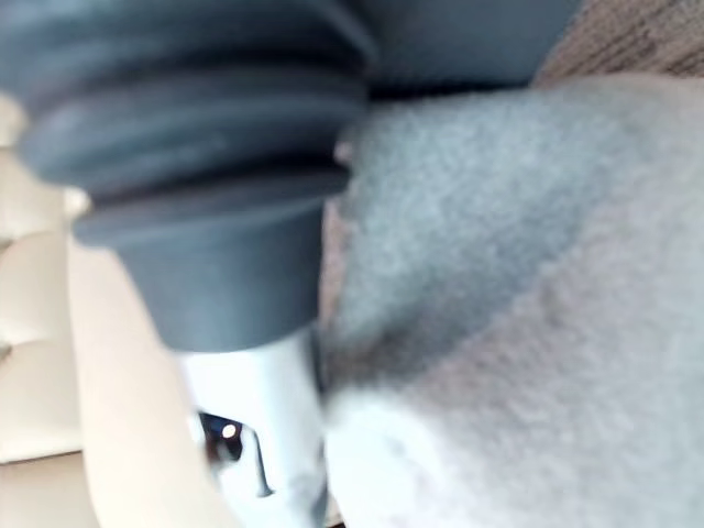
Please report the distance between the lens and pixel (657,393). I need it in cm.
About 11.3 cm.
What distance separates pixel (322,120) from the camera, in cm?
About 9.2 cm.
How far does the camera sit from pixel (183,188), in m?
About 0.066 m.
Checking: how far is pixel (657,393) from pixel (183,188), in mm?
About 158 mm.
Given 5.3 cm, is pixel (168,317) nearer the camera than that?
No.
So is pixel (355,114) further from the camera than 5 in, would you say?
No.
